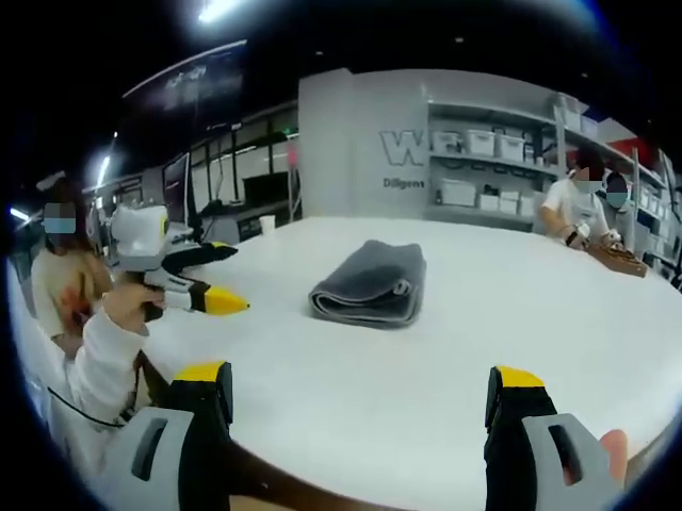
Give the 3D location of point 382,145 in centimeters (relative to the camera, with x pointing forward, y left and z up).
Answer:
(256.4, -36.8, 153.6)

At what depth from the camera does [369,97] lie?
233.1 cm

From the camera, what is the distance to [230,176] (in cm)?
386.2

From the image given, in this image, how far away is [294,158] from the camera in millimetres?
2624

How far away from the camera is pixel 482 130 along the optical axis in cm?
205.1

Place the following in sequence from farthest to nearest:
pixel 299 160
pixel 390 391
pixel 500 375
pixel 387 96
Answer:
pixel 299 160 → pixel 387 96 → pixel 390 391 → pixel 500 375

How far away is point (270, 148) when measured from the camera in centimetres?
338.3

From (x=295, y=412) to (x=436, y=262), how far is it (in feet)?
1.715

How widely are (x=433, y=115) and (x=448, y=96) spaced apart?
402 millimetres

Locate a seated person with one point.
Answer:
[577, 208]

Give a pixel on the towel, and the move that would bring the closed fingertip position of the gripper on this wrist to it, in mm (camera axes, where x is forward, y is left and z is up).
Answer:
(371, 282), offset (267, -21, 26)

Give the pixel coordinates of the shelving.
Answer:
[482,159]

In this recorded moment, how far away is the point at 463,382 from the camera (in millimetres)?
227

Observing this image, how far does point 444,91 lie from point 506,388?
318.0 cm

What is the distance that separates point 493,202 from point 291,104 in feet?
10.313

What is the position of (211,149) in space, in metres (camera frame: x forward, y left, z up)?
(3.666, 3.038, 2.505)

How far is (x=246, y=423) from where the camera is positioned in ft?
0.592

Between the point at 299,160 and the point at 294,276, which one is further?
the point at 299,160

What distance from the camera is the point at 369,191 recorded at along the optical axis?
2829 millimetres

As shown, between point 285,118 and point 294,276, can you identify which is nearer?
point 294,276
